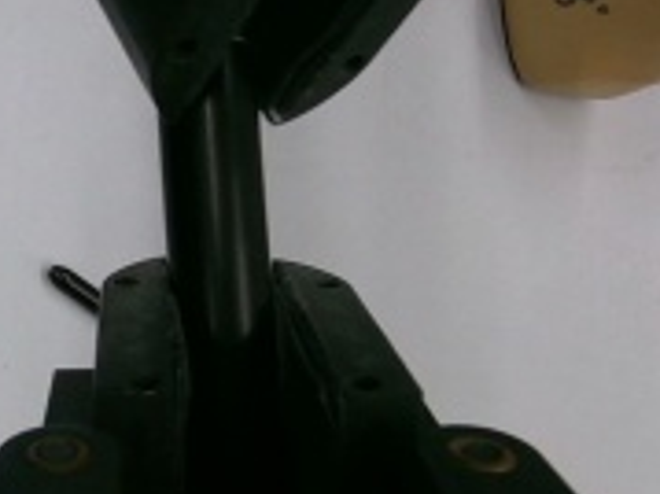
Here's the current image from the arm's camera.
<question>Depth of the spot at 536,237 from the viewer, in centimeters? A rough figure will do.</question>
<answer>It's 33 centimeters away.</answer>
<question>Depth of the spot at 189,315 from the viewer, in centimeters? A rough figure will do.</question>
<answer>It's 8 centimeters away.</answer>
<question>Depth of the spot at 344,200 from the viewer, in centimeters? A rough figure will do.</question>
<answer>It's 26 centimeters away.</answer>
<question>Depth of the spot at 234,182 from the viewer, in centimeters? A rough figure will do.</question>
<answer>It's 8 centimeters away.</answer>
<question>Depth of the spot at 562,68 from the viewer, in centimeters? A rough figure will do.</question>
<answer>It's 32 centimeters away.</answer>
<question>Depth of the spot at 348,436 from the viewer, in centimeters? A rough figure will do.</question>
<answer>It's 7 centimeters away.</answer>
